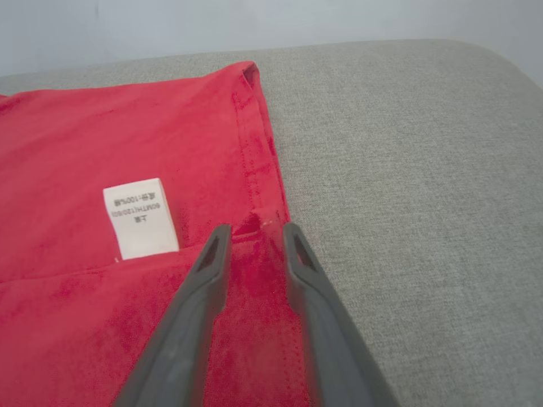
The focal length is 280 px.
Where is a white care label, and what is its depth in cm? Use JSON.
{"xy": [136, 204], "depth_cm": 12.8}
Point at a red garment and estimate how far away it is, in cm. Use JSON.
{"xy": [33, 312], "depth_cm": 12.7}
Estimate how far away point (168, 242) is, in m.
0.136
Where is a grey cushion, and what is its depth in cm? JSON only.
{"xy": [458, 191], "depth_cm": 16.1}
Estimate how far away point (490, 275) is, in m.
0.133
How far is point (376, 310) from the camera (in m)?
0.123
